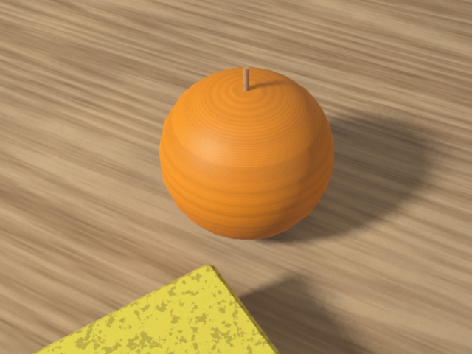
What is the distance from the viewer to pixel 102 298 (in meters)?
0.247

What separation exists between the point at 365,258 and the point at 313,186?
0.153 feet

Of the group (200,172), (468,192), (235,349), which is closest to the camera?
(235,349)

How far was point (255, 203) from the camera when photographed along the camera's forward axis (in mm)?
226

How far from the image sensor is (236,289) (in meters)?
0.249

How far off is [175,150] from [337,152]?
102 mm

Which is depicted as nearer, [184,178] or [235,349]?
[235,349]

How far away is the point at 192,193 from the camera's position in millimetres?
232

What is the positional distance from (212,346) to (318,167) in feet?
0.259

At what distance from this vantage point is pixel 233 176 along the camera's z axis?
0.222m

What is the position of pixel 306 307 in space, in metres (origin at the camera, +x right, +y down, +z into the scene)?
(0.028, 0.052, 0.243)

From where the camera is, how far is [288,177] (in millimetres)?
225

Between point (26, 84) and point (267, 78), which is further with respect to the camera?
point (26, 84)

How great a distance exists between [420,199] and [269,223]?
0.086 metres

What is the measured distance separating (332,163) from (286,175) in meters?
0.030

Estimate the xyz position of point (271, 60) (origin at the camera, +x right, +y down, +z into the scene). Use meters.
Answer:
(0.021, -0.068, 0.359)

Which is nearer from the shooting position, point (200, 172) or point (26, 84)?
point (200, 172)

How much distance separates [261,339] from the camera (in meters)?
0.198

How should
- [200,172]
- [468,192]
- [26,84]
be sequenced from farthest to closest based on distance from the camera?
[26,84] → [468,192] → [200,172]

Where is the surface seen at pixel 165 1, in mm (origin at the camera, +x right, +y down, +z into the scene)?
(-47, -117, 408)

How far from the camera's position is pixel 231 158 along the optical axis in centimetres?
22.1

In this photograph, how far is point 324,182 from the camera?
24.2 cm

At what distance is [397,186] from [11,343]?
18.0 centimetres
